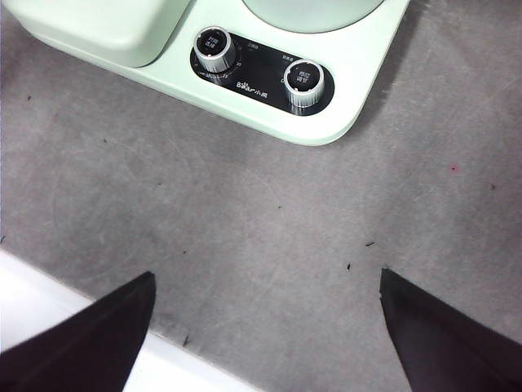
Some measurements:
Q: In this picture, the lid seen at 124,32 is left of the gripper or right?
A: Left
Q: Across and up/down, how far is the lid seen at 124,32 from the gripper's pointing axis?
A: Left: 122 millimetres, then up: 87 millimetres
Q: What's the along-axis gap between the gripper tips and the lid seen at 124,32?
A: 239 millimetres
